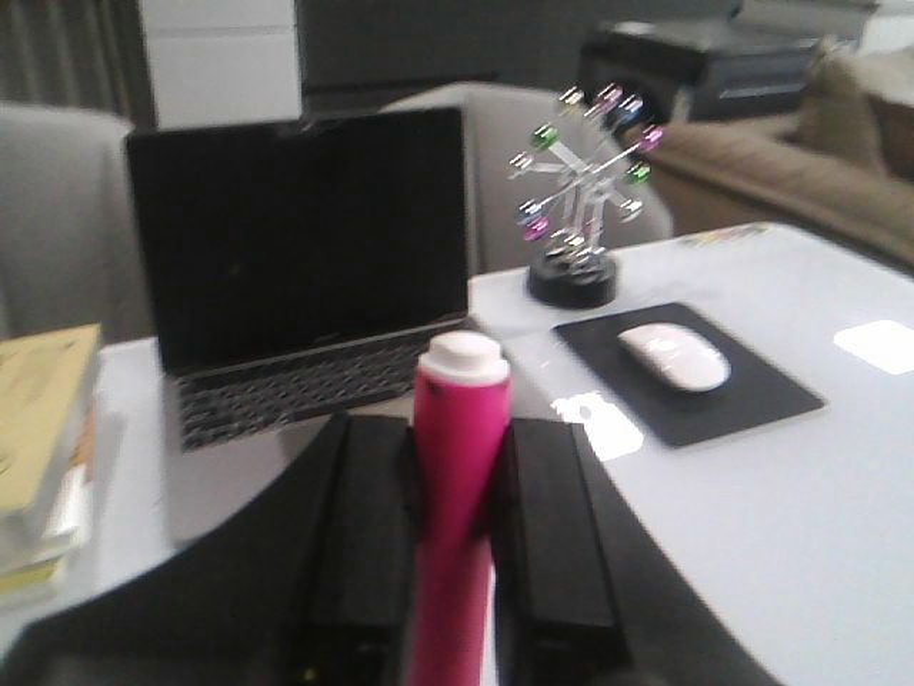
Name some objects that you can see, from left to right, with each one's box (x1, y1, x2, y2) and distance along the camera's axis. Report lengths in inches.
- book: [0, 324, 101, 557]; 19.8 in
- gray chair: [0, 103, 153, 342]; 34.7 in
- book: [0, 410, 94, 586]; 16.9 in
- laptop: [126, 107, 468, 542]; 25.0 in
- gray chair: [386, 83, 673, 273]; 38.8 in
- black mouse pad: [556, 303, 824, 447]; 24.5 in
- white computer mouse: [618, 323, 731, 392]; 24.8 in

